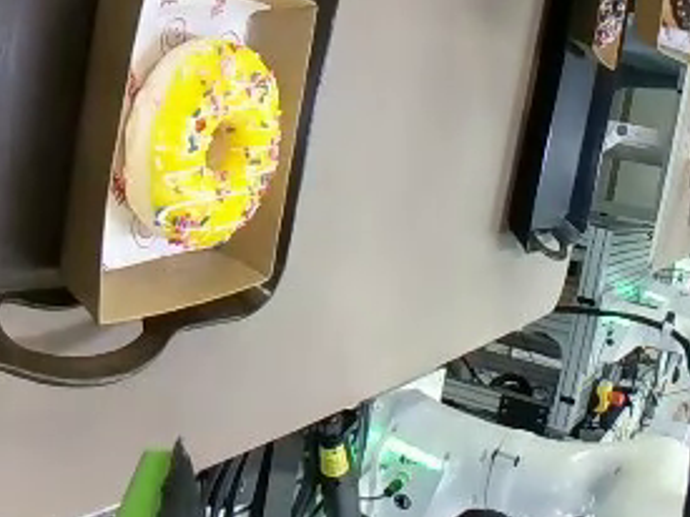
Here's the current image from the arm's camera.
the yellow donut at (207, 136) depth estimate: 0.389 m
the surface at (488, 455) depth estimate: 1.122 m
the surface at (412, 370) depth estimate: 0.773 m
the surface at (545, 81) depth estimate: 0.910 m
